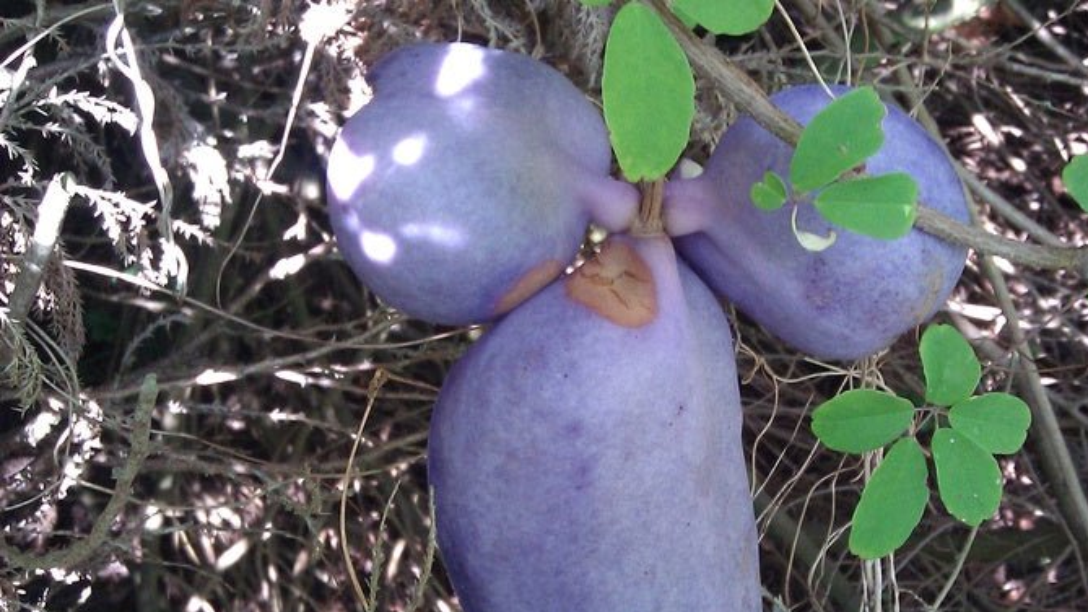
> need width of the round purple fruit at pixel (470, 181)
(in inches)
2.1
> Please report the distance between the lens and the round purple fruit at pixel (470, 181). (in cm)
36.6
